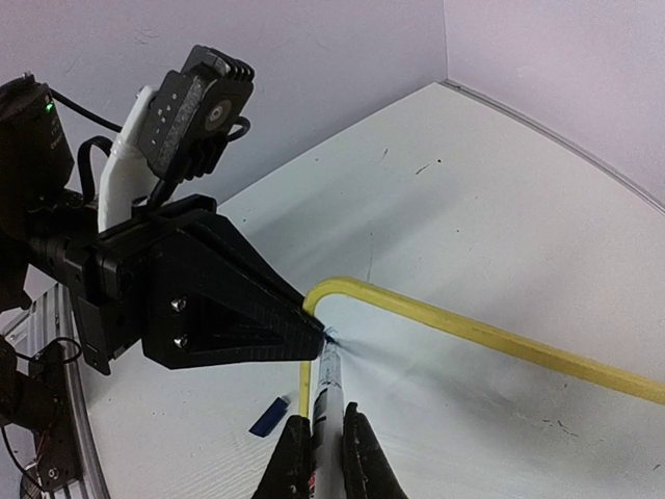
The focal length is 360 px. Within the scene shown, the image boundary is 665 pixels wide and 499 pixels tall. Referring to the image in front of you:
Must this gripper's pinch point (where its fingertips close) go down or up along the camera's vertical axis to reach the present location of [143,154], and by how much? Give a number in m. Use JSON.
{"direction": "up", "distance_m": 0.090}

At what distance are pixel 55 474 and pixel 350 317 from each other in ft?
1.345

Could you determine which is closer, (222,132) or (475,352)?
(475,352)

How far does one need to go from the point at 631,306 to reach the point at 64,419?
24.96 inches

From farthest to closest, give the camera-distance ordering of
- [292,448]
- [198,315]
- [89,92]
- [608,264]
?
[89,92]
[608,264]
[198,315]
[292,448]

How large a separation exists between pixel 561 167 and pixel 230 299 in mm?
449

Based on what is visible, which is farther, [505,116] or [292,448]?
[505,116]

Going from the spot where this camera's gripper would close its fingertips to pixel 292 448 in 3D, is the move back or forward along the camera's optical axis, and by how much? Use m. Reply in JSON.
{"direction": "back", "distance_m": 0.020}

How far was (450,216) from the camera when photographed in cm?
38.7

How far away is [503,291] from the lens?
0.318 metres

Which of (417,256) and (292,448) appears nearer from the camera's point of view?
(292,448)

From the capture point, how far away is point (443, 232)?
37.8 centimetres

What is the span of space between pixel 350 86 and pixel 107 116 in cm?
35.0

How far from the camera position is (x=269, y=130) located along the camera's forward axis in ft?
1.597

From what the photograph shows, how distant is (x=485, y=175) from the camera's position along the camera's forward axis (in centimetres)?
41.4

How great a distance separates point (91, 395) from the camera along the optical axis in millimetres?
346

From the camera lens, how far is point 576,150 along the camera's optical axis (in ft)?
1.389

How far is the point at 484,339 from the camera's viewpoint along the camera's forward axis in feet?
0.355

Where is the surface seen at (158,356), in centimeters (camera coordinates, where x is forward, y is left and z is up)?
(15.5, 8.0, -5.1)

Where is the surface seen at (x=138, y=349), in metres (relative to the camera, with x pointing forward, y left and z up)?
(0.373, 0.219, -0.117)

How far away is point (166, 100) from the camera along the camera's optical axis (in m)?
0.119

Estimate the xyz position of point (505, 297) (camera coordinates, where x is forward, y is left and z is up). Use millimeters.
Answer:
(314, -174, -46)

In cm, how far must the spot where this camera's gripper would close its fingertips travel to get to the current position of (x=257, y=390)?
24.6

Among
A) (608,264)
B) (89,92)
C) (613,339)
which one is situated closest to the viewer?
(613,339)

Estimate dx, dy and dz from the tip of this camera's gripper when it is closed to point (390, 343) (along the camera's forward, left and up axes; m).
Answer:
(0.041, -0.023, 0.015)

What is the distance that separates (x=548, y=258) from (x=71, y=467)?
565mm

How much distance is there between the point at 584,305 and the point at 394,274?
20.0cm
